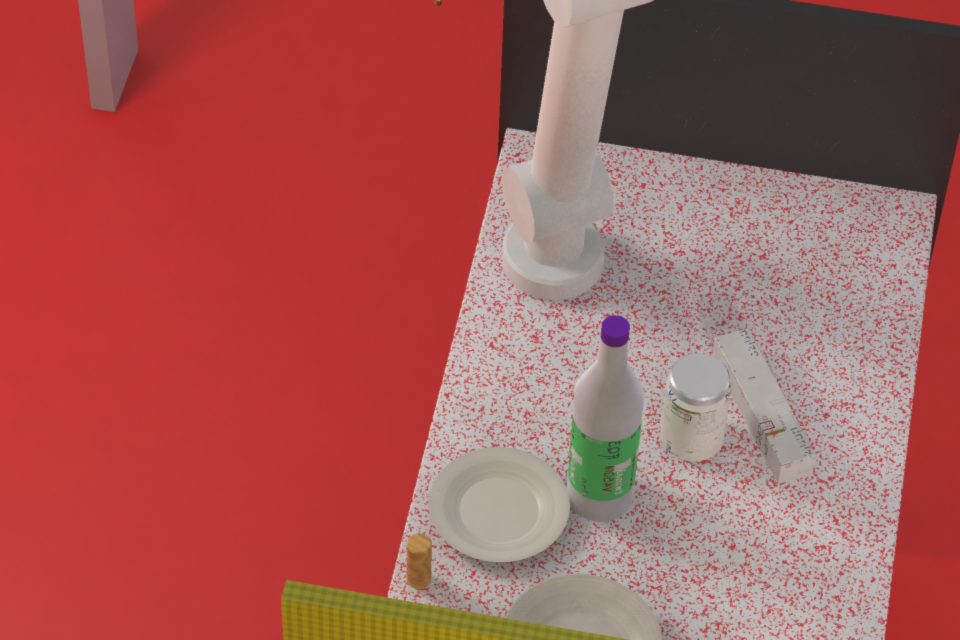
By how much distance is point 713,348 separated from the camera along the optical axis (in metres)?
3.295

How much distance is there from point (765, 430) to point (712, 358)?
111 millimetres

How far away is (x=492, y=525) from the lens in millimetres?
3144

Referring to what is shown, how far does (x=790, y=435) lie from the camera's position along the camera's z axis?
3191 mm

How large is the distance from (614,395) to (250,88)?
5.826ft

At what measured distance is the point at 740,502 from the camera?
3.177m

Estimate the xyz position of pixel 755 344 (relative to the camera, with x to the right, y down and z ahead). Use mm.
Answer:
(321, 29, 3274)

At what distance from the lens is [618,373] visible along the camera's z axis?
2.985 meters

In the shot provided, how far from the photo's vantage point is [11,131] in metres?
4.558

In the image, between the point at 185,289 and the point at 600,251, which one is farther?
the point at 185,289

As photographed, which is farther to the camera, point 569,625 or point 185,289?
point 185,289

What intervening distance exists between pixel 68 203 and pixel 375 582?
0.874m

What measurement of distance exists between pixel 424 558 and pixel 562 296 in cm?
44.6

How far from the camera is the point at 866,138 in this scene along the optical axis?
3.427 meters

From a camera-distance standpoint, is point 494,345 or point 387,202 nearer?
point 494,345

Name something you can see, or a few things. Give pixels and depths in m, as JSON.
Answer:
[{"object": "plate", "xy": [499, 504], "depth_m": 3.162}, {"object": "bottle", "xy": [606, 429], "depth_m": 3.023}]

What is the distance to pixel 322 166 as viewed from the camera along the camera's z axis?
4525mm

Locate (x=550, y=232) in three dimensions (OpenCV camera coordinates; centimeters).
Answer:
(8.2, -10.2, 327.3)
